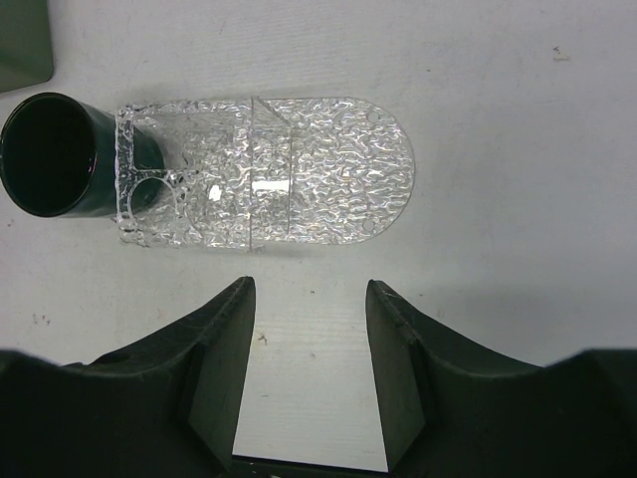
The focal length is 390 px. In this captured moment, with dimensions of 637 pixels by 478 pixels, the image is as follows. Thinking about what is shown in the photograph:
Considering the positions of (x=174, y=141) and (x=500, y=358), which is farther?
(x=174, y=141)

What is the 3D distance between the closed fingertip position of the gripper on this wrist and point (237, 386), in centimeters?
4.6

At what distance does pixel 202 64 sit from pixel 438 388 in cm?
34.9

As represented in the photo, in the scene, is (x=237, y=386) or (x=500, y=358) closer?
(x=500, y=358)

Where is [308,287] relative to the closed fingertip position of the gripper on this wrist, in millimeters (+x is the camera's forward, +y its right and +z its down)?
(175, -4, 22)

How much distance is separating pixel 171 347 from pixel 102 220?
339 mm

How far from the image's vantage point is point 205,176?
34.1 cm

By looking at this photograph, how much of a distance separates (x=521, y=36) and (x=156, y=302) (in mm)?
367

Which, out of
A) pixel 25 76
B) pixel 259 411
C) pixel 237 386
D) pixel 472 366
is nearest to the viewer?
pixel 472 366

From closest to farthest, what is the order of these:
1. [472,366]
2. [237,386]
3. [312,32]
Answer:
[472,366], [237,386], [312,32]

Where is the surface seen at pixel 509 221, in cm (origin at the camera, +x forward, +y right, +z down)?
(28.6, 14.1, -1.2)

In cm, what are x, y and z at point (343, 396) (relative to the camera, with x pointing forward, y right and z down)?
(32.0, 2.2, 13.0)

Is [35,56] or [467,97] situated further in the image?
[35,56]

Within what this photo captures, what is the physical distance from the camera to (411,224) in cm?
30.2

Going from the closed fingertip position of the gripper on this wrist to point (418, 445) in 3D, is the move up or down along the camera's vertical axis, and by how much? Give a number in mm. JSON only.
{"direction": "down", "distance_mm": 22}

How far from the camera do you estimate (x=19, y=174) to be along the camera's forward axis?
11.62 inches

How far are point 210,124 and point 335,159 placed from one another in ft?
0.376

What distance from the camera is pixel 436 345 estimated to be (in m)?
0.083

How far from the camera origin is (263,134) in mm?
327

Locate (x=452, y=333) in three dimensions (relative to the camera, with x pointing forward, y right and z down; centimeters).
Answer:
(9.1, 3.2, 2.2)

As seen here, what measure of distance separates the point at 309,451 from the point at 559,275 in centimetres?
24.3

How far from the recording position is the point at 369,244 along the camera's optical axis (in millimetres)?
310

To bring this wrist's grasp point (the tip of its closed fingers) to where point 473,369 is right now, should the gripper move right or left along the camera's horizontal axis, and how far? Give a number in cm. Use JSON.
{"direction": "right", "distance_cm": 2.9}

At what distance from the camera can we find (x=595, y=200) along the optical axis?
10.71 inches

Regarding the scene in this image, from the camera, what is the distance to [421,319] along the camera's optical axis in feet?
0.332

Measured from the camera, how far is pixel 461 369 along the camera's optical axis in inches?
2.51

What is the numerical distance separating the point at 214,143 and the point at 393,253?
178 mm
